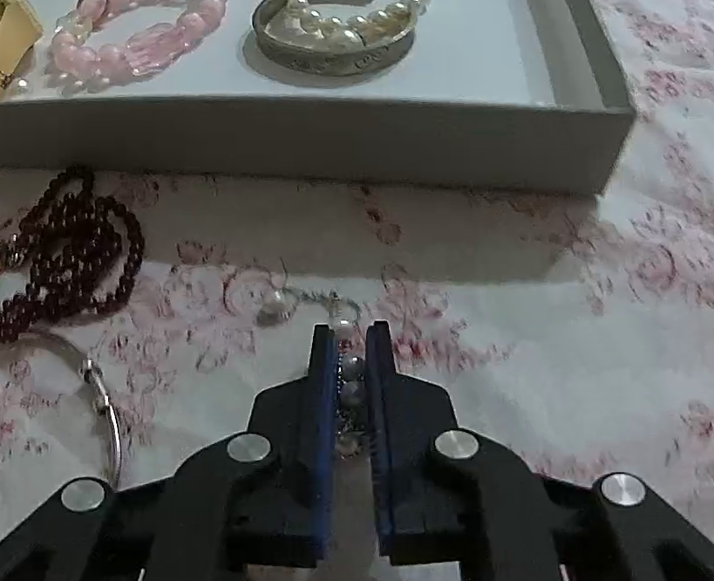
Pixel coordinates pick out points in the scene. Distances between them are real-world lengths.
The point at (664, 205) and the point at (443, 263) are 0.078 m apart.
The straight-line distance between the point at (348, 342) and the point at (473, 360) is 0.031 m.
As the crow flies, the point at (68, 443) to the point at (598, 119) is 0.161 m.
Between the point at (68, 443) and the point at (664, 205), the one closer to the camera is the point at (68, 443).
